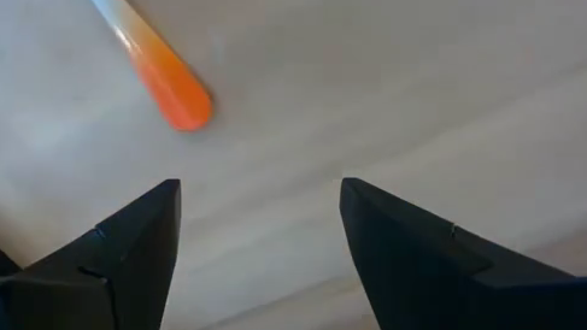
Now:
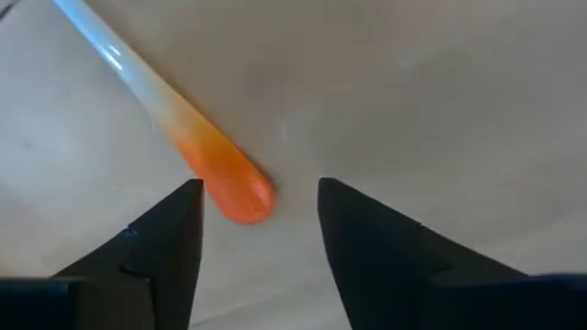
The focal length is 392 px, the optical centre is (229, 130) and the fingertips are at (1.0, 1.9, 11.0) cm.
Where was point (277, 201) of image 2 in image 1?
[215, 110]
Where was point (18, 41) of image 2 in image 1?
out of view
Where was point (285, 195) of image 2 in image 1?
[221, 104]
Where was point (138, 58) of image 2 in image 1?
out of view
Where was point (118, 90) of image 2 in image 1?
[84, 5]
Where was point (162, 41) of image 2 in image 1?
out of view
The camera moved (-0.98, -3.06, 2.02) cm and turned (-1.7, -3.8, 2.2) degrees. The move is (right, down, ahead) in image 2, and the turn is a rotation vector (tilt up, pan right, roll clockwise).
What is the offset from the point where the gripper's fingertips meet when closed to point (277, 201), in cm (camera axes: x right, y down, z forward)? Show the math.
Match in image 1: (215, 110)
Lens distortion: small
Without the rotation = (215, 110) rotated by (1.7, 3.8, -2.2) degrees = (240, 98)
Disparity in y = 98 - 201 = -103 px
Pixels from centre = 98 - 130 = -32 px
Depth = (focal length · move down - pixels from centre · move ahead) / disparity = (392 · (-3.06) - (-32) · 2.02) / (-103) = (-1199.52 - (-64.64)) / (-103) = -1134.88 / (-103) = 11.0 cm
Right of the camera = (x - centre x) · depth / focal length = (277 - 229) · 11.0 / 392 = 1.3 cm
Down from the camera = (y - centre y) · depth / focal length = (201 - 130) · 11.0 / 392 = 2.0 cm
From the fingertips = (right, down, depth) - fingertips = (1.3, 2.0, 11.0) - (1.0, 1.9, 11.0) = (0.3, 0.1, 0.0) cm
Is that point where the fingertips would close? yes
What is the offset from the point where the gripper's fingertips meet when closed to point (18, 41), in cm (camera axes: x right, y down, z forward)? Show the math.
Match in image 1: out of view, so can't triangulate
Estimated depth ≈ 9.8 cm
Right of the camera = (x - centre x) · depth / focal length = (18 - 229) · 9.8 / 392 = -5.3 cm
Down from the camera = (y - centre y) · depth / focal length = (41 - 130) · 9.8 / 392 = -2.2 cm
From the fingertips = (right, down, depth) - fingertips = (-5.3, -2.2, 9.8) - (1.0, 1.9, 11.0) = (-6.3, -4.1, -1.2) cm
Is that point where the fingertips would close? no
